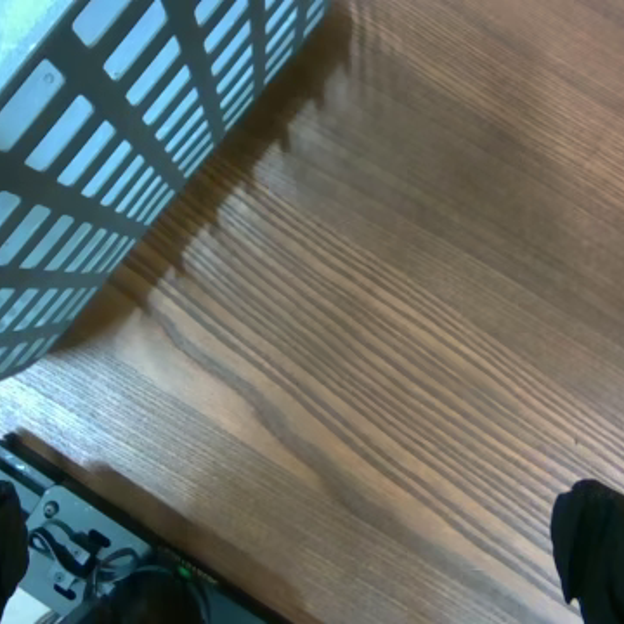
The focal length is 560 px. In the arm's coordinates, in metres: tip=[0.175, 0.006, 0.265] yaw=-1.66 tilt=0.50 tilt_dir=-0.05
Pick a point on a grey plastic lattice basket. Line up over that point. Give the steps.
Grey plastic lattice basket: at (63, 103)
Spot straight below the gripper: (303, 381)
Offset right in the image ≈ -0.067 m
Offset up in the image ≈ 0.093 m
Image right, in the arm's axes = (cos(yaw), sin(yaw)) = (cos(-1.66), sin(-1.66)) = (-0.089, -0.996)
Image up, in the arm's axes = (-sin(yaw), cos(yaw)) = (0.996, -0.089)
Move = offset right × image right + offset up × image up = -0.067 × (-0.089, -0.996) + 0.093 × (0.996, -0.089) = (0.099, 0.058) m
Target = tip + move = (0.175, 0.006) + (0.099, 0.058) = (0.274, 0.064) m
Length of the move = √(0.099² + 0.058²) = 0.115 m
Lined up to begin with (within 0.02 m)? 0.115 ≥ 0.02, so no
